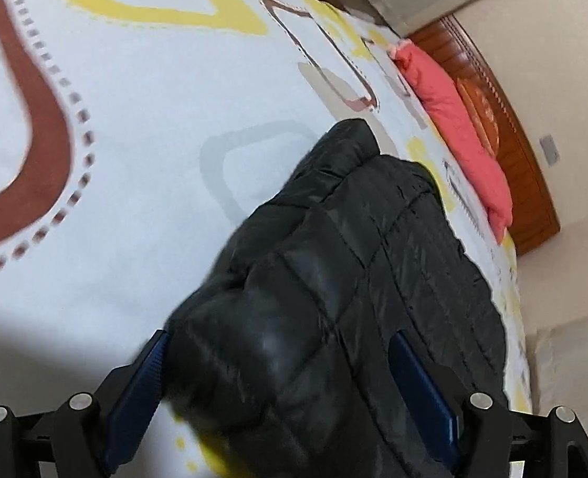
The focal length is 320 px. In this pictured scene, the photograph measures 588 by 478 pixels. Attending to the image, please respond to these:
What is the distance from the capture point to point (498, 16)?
113.1 centimetres

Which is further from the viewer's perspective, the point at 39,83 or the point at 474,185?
the point at 474,185

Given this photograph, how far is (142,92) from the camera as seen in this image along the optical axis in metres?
0.169

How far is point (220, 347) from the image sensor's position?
107mm

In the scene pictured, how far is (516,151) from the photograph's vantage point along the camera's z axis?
54.92 inches

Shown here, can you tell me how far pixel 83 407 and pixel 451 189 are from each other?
2.807ft

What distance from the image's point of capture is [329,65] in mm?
444

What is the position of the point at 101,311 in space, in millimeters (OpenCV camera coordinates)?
(-79, 29, 113)

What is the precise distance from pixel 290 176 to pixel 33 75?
0.634 feet

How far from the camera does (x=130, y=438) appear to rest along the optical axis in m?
0.066

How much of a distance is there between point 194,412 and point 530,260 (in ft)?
6.384

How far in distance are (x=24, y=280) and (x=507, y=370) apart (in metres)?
0.903

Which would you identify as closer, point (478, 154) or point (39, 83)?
point (39, 83)

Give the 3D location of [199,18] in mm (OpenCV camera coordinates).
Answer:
(-87, -212, 247)

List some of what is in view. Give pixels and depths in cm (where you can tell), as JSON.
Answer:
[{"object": "wooden headboard", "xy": [510, 132], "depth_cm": 137.4}, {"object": "red pillow", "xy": [458, 117], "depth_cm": 109.1}, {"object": "black quilted puffer jacket", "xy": [367, 281]}]

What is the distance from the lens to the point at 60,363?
0.092m

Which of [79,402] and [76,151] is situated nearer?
[79,402]

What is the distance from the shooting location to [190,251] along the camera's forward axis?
157 mm
